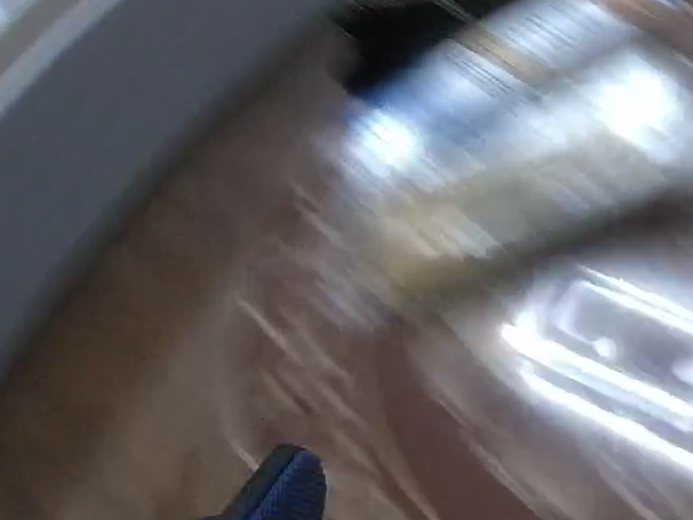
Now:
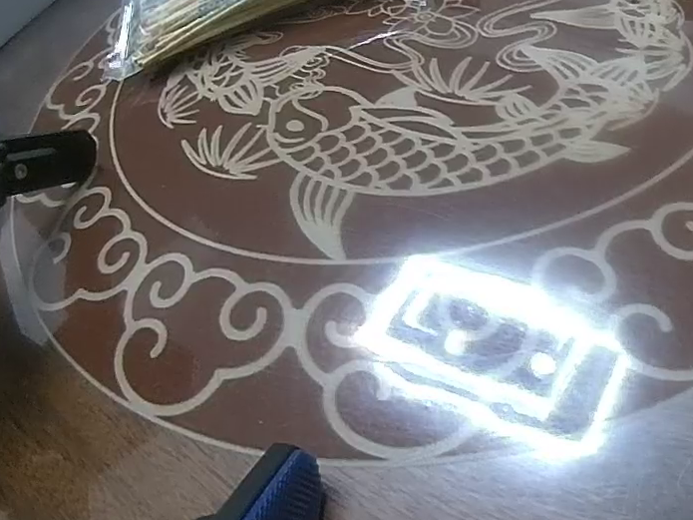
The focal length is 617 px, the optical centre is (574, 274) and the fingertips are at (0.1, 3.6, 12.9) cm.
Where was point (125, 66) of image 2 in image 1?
[369, 306]
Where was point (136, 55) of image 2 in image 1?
[385, 296]
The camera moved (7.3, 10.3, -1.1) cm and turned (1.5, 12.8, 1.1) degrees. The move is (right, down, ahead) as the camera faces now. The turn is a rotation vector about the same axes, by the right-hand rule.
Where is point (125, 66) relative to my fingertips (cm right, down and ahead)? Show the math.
In image 1: (369, 306)
Lens distortion: too large to triangulate
Depth by eye ≈ 19.7 cm
Right of the camera ≈ -18.9 cm
Down from the camera ≈ -8.7 cm
Offset = (right, down, depth) − fingertips = (-18.9, -8.7, 19.7) − (0.1, 3.6, 12.9) = (-19.0, -12.3, 6.8) cm
Is that point where the fingertips would close? no
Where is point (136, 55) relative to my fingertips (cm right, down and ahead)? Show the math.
In image 1: (385, 296)
Lens distortion: too large to triangulate
Depth by eye ≈ 19.7 cm
Right of the camera ≈ -18.3 cm
Down from the camera ≈ -9.1 cm
Offset = (right, down, depth) − fingertips = (-18.3, -9.1, 19.7) − (0.1, 3.6, 12.9) = (-18.4, -12.7, 6.8) cm
Is that point where the fingertips would close? no
